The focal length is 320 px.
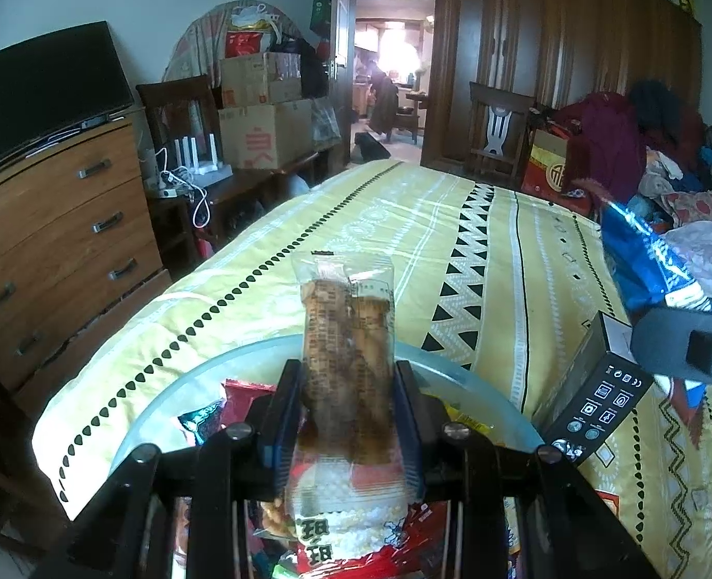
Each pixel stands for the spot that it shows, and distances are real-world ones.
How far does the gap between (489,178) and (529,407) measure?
63.23 inches

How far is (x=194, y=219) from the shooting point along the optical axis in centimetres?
107.3

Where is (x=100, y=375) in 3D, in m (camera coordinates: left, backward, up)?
(0.348, -0.317, -0.117)

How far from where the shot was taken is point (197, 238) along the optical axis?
1178mm

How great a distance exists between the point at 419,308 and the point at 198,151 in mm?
1171

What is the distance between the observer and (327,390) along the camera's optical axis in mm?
103

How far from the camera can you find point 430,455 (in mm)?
68

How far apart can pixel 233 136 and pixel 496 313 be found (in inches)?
54.27

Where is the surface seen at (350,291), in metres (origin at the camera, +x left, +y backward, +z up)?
(0.002, -0.121, -0.001)

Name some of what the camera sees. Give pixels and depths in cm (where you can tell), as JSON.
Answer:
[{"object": "clear-wrapped brown snack bar", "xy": [348, 349]}, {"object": "yellow patterned bedspread", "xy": [451, 235], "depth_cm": 73.5}, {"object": "round glass bowl", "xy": [478, 384]}, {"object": "black box", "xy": [596, 395], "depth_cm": 23.3}]

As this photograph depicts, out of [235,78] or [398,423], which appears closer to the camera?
[398,423]

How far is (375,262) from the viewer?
0.426 ft

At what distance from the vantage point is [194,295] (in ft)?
1.548

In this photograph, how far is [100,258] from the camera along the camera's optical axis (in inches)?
29.11

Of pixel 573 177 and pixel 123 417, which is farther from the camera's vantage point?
pixel 573 177

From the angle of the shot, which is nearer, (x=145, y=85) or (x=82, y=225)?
(x=82, y=225)

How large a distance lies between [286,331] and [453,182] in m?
0.883

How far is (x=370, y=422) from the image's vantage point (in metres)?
0.100
